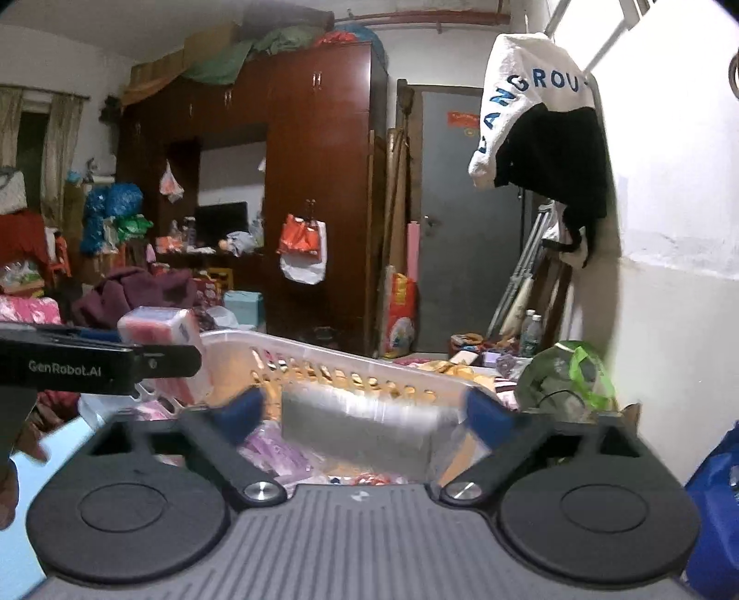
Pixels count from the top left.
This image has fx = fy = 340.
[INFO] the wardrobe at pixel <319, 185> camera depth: 2.2 m
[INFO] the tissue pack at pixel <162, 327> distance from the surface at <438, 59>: 3.1 m
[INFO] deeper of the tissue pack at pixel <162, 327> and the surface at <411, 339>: The surface at <411, 339>
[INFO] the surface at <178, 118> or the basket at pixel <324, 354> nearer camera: The basket at pixel <324, 354>
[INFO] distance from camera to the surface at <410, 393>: 0.3 m
